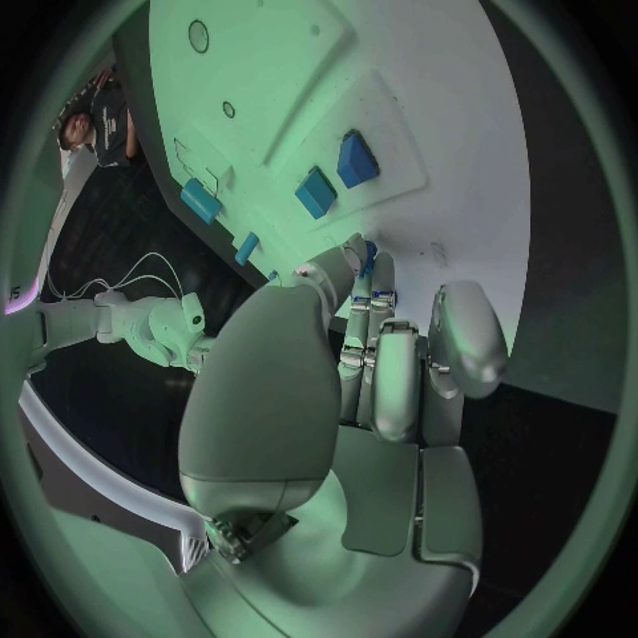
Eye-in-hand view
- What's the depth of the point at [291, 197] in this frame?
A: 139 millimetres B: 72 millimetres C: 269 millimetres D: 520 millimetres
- A: 139 millimetres
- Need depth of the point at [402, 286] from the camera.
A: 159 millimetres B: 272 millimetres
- A: 159 millimetres
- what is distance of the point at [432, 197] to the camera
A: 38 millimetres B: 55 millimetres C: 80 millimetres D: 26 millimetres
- C: 80 millimetres
